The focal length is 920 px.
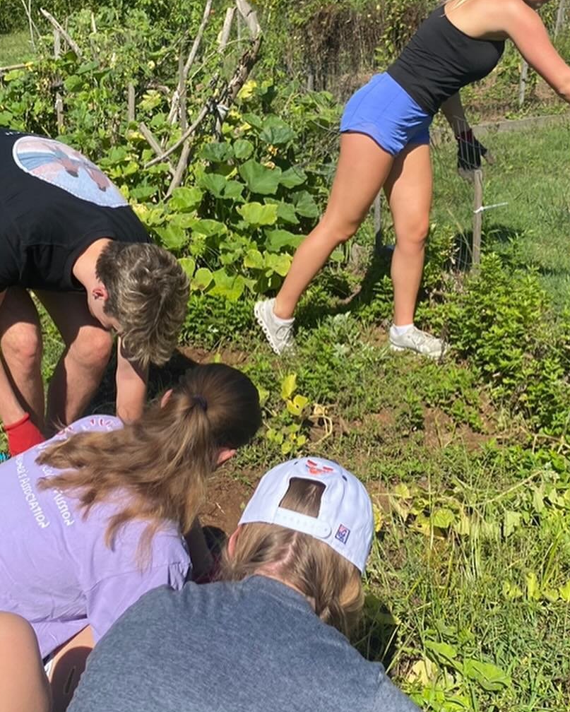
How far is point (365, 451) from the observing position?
3.52 meters

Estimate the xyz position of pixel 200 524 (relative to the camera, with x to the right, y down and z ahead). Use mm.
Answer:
(-234, 464, 2518)

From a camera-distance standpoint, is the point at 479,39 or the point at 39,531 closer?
the point at 39,531

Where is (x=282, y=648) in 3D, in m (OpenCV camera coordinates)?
(0.00, 0.43, 1.35)

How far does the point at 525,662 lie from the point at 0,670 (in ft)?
4.94

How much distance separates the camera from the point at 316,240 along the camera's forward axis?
13.2ft

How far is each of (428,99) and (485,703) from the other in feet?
7.99

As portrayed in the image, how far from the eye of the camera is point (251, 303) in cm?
444

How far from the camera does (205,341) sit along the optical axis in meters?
4.33

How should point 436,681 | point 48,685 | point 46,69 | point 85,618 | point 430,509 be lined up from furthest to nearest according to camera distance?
point 46,69, point 430,509, point 436,681, point 85,618, point 48,685

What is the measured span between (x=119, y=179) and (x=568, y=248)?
257cm

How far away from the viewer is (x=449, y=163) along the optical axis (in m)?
5.92

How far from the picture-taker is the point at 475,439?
143 inches

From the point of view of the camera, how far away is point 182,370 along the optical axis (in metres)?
4.16

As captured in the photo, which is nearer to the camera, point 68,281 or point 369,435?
point 68,281

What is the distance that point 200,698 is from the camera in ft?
4.16

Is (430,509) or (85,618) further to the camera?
(430,509)

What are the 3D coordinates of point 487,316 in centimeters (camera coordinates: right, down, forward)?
(82, -16, 381)

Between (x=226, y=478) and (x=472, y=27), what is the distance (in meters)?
2.06

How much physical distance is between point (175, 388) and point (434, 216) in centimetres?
359

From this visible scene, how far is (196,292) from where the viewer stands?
445cm

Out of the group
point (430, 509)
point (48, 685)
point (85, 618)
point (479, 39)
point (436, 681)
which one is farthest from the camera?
point (479, 39)

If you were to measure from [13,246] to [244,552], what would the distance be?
4.92 feet
